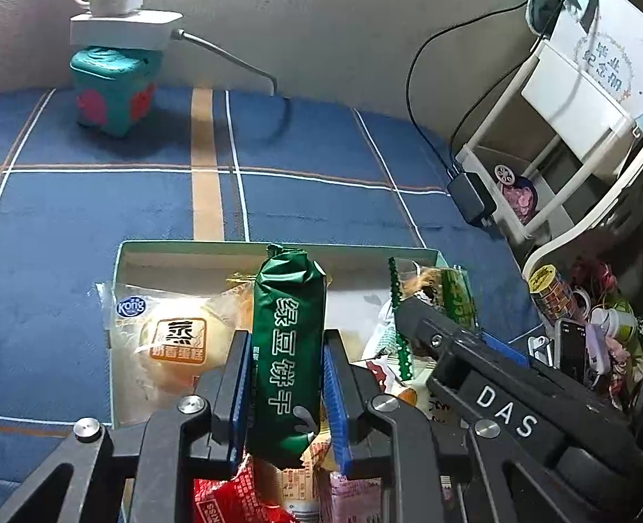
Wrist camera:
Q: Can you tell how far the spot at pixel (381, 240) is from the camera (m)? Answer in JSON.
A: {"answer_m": 0.355}
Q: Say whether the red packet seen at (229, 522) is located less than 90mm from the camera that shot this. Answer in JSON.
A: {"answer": false}
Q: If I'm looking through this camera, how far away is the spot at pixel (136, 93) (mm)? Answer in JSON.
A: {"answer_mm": 270}
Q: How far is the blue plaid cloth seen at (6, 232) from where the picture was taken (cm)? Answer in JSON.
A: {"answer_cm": 19.1}
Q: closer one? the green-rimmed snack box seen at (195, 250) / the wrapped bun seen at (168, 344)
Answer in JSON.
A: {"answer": "wrapped bun"}
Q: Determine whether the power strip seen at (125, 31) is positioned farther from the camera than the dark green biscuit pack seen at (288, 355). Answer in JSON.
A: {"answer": true}
